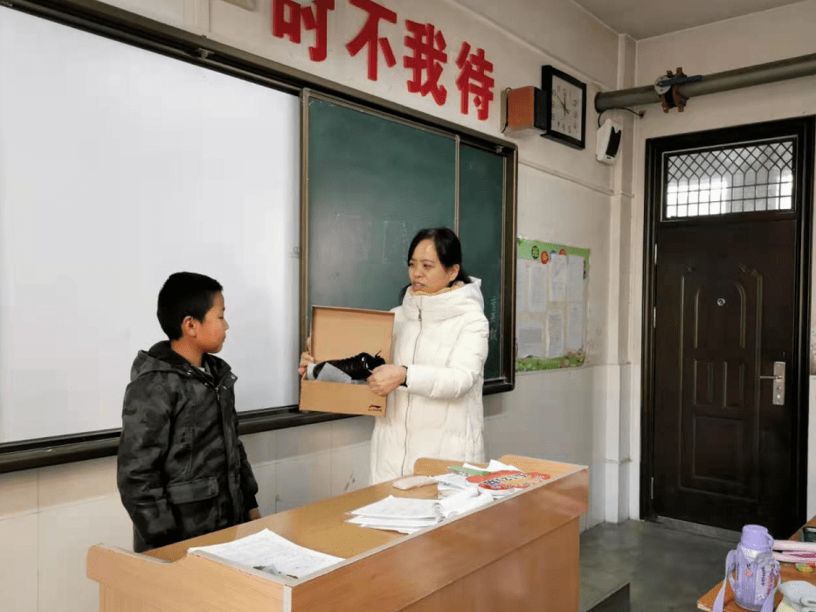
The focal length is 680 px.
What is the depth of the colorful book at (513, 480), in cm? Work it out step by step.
Endpoints: (466, 480), (549, 475)
Actual size ~ 23.5 cm
Size in pixels = sqrt((549 - 466)**2 + (480 - 475)**2) = 83 px
Distance = focal length * actual size / size in pixels = 680 * 23.5 / 83 = 192.5 cm
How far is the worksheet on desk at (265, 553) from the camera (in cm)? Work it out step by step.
Endpoints: (190, 549), (342, 561)
Actual size ~ 30.5 cm
Size in pixels = sqrt((342 - 190)**2 + (561 - 549)**2) = 152 px
Distance = focal length * actual size / size in pixels = 680 * 30.5 / 152 = 136.4 cm
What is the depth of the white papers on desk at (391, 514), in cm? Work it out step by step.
Endpoints: (352, 511), (443, 519)
Actual size ~ 21.7 cm
Size in pixels = sqrt((443 - 352)**2 + (519 - 511)**2) = 91 px
Distance = focal length * actual size / size in pixels = 680 * 21.7 / 91 = 162.2 cm
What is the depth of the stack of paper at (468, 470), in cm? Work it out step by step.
Endpoints: (438, 474), (518, 474)
Actual size ~ 23.1 cm
Size in pixels = 518 - 438 = 80 px
Distance = focal length * actual size / size in pixels = 680 * 23.1 / 80 = 196.4 cm
